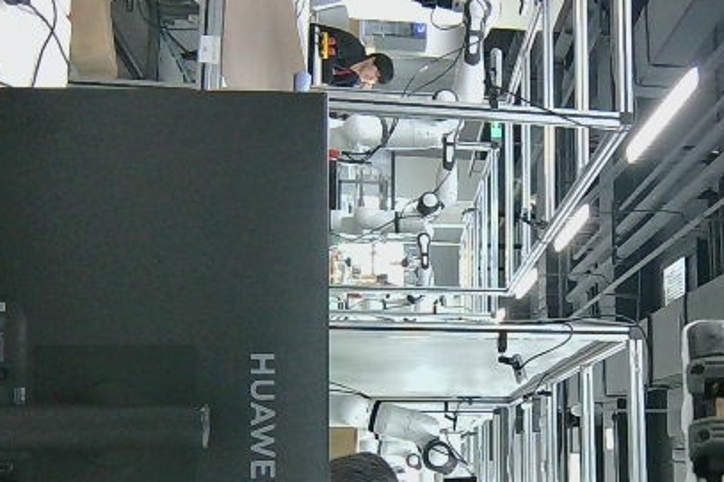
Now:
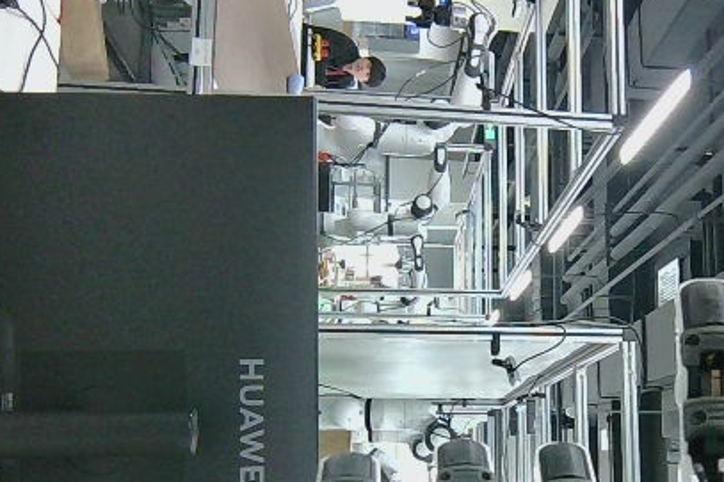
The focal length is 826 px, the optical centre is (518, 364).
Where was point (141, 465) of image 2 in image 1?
[153, 459]
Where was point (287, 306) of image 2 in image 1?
[298, 301]
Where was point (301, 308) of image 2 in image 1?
[312, 303]
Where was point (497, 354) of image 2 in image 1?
[504, 352]
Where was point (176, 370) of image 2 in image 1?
[188, 365]
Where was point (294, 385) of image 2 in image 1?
[305, 380]
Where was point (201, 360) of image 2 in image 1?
[213, 354]
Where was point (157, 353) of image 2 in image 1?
[169, 347]
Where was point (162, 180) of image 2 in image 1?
[174, 175]
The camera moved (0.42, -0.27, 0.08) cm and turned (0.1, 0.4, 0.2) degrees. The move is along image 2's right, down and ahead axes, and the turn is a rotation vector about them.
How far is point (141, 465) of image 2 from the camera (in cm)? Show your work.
Same point in image 1: (153, 459)
Lens distortion: small
With the camera's turn undone = (153, 459) rotated by (-0.1, -0.4, -0.2) degrees = (146, 462)
Parallax in x = 146 - 141 = 5 px, too small to triangulate
Depth by eye ≈ 64.6 cm
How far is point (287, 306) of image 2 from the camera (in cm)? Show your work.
Same point in image 1: (298, 301)
Lens distortion: small
With the camera's turn undone = (298, 301) rotated by (-0.1, -0.4, -0.2) degrees = (292, 303)
Parallax in x = 292 - 287 = 5 px, too small to triangulate
Depth by eye ≈ 66.1 cm
